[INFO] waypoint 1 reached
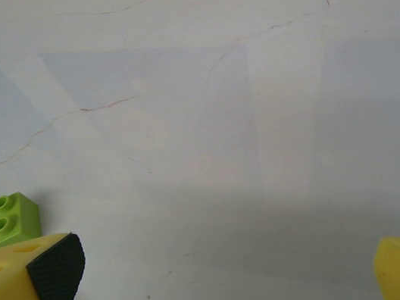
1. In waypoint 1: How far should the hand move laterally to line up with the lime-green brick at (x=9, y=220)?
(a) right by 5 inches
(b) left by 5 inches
(b)
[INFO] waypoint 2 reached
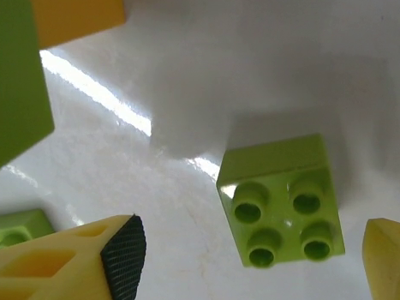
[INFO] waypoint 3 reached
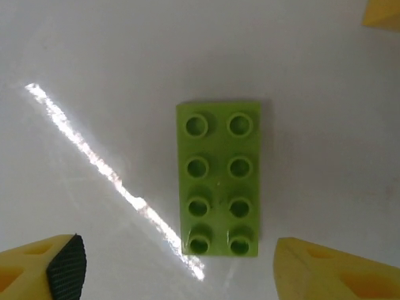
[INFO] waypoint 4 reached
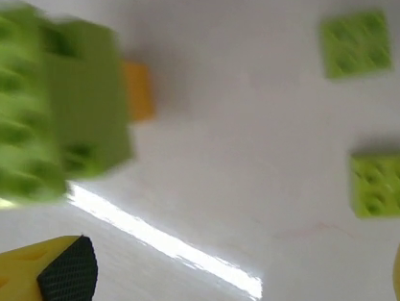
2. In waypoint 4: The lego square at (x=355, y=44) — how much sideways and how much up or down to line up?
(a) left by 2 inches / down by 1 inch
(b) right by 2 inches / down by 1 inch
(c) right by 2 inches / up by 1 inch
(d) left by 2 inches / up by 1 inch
(c)
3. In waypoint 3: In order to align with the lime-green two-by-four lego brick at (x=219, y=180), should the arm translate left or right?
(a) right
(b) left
(a)
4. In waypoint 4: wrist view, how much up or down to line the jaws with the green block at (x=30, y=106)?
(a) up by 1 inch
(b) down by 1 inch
(a)
